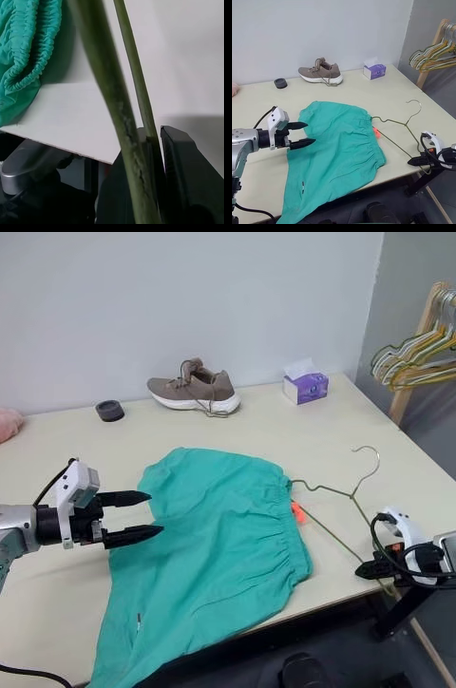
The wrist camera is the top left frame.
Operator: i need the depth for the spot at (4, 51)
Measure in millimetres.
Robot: Approximately 170 mm.
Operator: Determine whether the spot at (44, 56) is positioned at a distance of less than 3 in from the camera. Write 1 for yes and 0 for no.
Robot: 0
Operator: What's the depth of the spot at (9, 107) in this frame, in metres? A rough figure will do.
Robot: Approximately 0.19 m.
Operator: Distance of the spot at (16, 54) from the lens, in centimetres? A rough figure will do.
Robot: Approximately 16 cm.
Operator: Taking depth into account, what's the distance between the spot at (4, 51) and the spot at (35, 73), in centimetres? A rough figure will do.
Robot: Approximately 3 cm.
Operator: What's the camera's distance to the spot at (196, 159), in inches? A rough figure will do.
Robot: Approximately 3 in.
